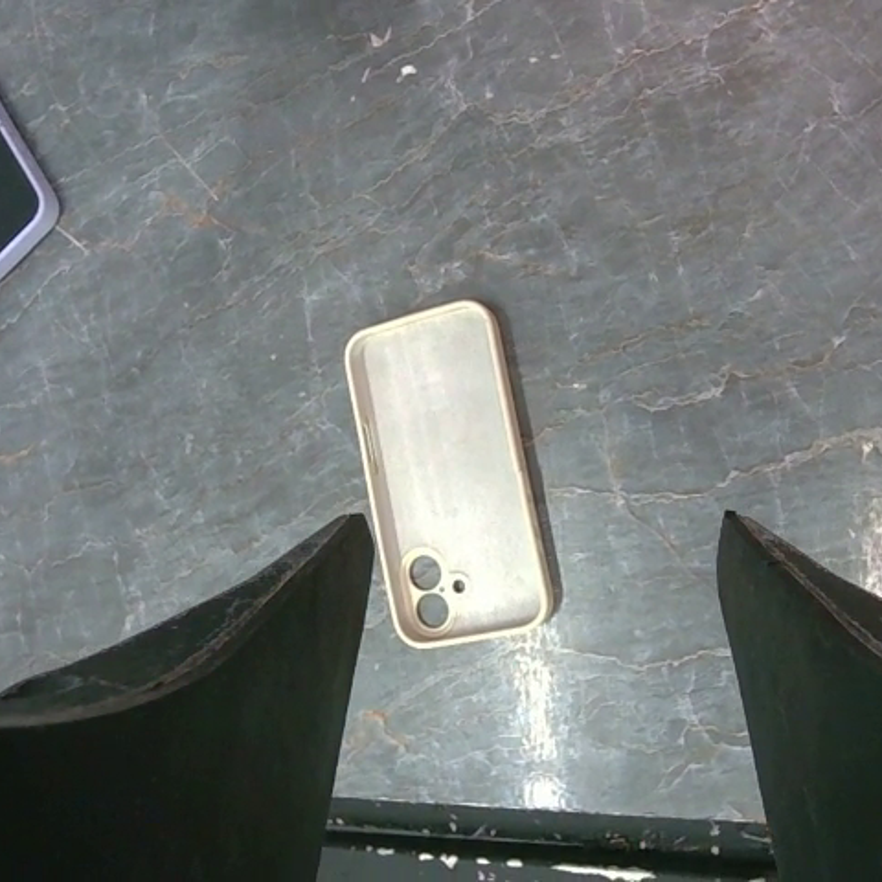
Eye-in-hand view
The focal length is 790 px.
### How far is the phone case at pixel (451, 500) from me, looking through this camera? Report lengths in cm.
37.0 cm

### The phone case at pixel (451, 500), length end to end? Report lengths in cm.
15.5 cm

